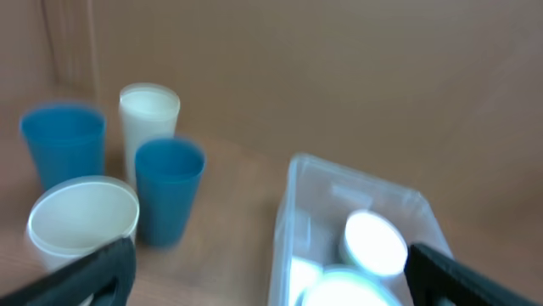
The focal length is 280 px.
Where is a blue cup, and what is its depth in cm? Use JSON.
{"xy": [170, 158], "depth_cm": 41.2}
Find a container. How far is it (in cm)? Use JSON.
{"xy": [331, 190], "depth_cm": 52.8}
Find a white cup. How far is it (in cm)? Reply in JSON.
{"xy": [149, 105], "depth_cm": 50.5}
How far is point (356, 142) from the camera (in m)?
0.647
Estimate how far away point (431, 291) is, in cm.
8.1
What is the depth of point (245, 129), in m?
0.663
